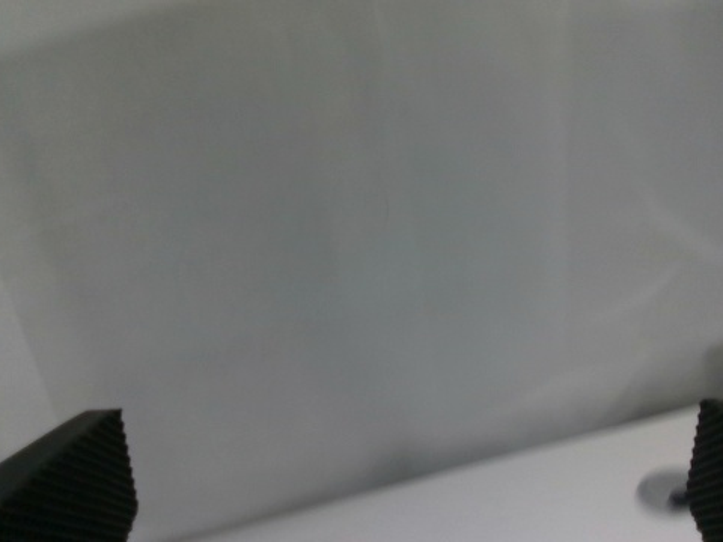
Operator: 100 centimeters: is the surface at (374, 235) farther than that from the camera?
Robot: no
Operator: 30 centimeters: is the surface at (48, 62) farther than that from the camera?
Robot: yes
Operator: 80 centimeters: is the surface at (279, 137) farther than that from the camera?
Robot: no
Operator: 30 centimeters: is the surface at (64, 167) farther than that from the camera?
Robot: yes
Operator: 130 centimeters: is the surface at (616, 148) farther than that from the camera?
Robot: no
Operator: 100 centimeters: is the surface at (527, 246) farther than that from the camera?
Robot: no
